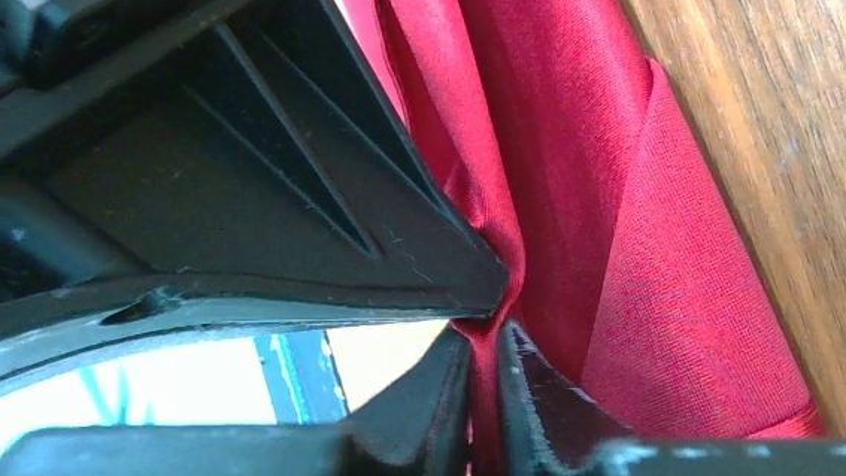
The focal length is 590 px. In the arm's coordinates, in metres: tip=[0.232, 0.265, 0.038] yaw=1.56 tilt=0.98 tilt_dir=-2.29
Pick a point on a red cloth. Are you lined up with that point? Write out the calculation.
Red cloth: pixel (491, 26)
Where the gripper would land if lowered straight down: (558, 301)
Gap right in the picture ≈ -0.015 m
Gap up in the picture ≈ 0.074 m
Picture right, in the arm's axes = (cos(yaw), sin(yaw)) = (cos(1.56), sin(1.56)) = (0.011, 1.000)
Picture up, in the arm's axes = (-sin(yaw), cos(yaw)) = (-1.000, 0.011)
Move = gap right × picture right + gap up × picture up = -0.015 × (0.011, 1.000) + 0.074 × (-1.000, 0.011) = (-0.074, -0.014) m
Goal = tip + move = (0.232, 0.265) + (-0.074, -0.014) = (0.158, 0.251) m
Length of the move = √((-0.074)² + (-0.014)²) = 0.075 m
Lined up (within 0.02 m)? 0.075 ≥ 0.02, so no
